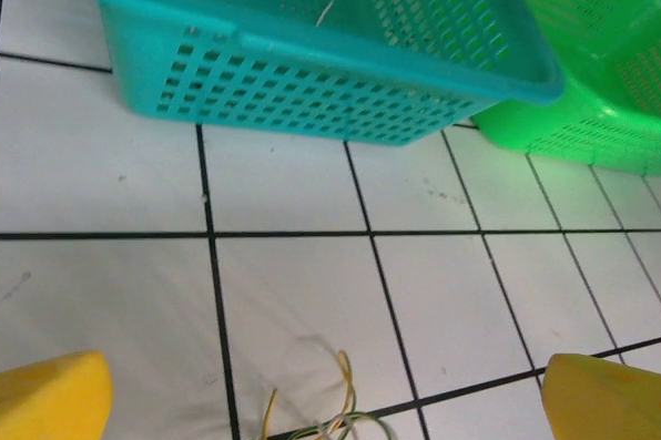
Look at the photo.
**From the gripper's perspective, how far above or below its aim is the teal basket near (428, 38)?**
Up by 46 mm.

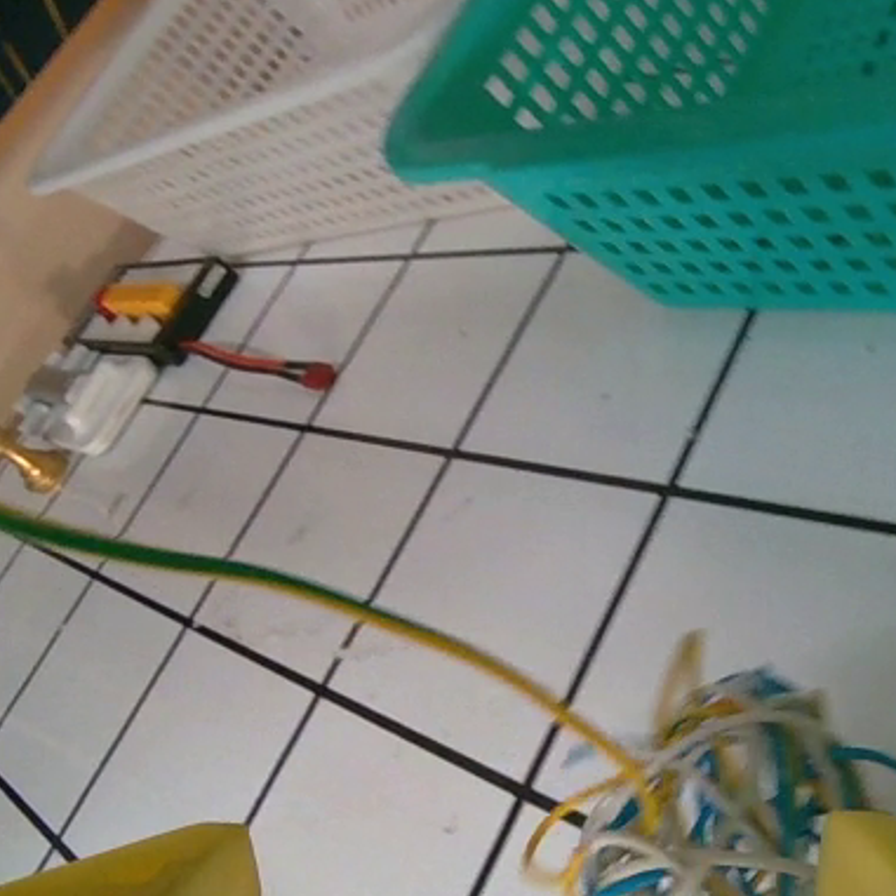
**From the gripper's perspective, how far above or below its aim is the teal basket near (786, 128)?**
Up by 61 mm.

